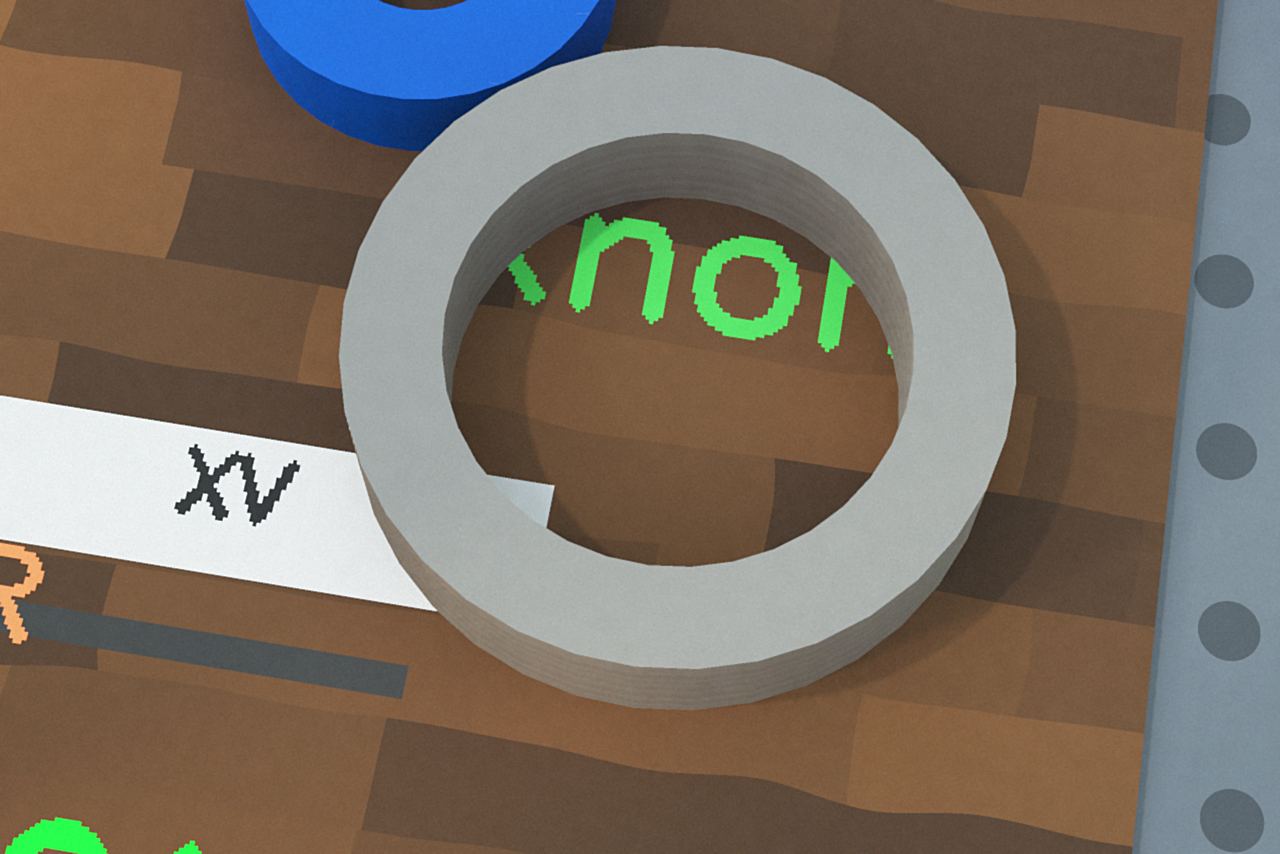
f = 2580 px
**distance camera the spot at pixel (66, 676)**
about 419 millimetres

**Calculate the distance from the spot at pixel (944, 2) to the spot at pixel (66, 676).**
about 195 millimetres

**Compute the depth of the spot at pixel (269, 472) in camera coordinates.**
about 432 millimetres

